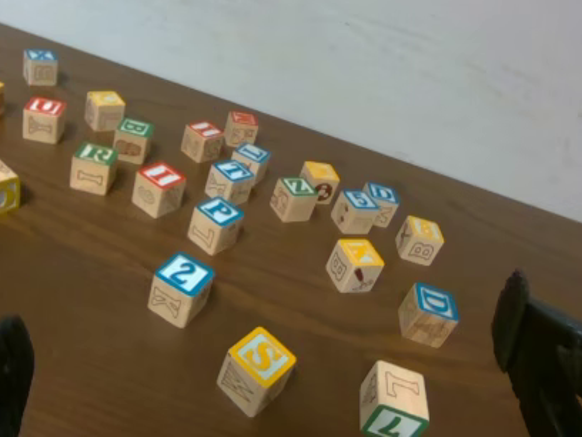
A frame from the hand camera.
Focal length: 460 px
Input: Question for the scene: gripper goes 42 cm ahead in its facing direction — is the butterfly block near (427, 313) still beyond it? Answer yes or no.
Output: no
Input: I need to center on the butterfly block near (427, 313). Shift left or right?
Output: right
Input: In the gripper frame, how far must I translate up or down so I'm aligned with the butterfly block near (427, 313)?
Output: down by 15.4 cm
